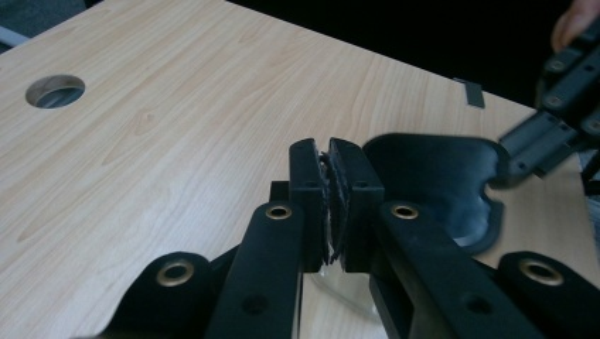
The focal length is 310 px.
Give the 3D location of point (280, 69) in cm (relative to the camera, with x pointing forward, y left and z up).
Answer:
(35.9, 2.3, 11.7)

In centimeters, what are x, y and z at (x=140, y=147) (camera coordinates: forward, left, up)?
(27.2, 14.2, 2.0)

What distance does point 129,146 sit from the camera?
0.891ft

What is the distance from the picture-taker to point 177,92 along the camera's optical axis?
0.32 m

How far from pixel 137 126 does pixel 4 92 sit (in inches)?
5.20

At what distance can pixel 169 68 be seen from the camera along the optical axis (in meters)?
0.34

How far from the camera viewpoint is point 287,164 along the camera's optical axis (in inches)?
11.08

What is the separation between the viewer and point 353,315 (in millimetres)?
211

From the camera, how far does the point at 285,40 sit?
0.40 meters

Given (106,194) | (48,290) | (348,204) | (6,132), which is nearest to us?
(348,204)

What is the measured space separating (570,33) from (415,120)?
6.69 inches

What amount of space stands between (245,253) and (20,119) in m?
0.33

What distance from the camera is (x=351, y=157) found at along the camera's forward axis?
0.10 meters

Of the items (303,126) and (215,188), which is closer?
(215,188)

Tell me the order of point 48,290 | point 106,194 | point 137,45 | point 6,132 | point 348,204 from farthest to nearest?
point 137,45
point 6,132
point 106,194
point 48,290
point 348,204

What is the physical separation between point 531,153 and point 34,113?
38.2 centimetres

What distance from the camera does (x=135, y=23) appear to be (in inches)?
14.84

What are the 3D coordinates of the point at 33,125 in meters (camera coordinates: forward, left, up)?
(0.272, 0.238, 0.040)

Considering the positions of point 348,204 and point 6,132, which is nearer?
point 348,204

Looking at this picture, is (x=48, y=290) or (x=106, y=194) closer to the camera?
(x=48, y=290)

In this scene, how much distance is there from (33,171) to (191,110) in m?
0.14

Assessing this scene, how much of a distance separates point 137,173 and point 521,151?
0.27 metres

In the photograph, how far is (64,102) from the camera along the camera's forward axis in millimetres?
293
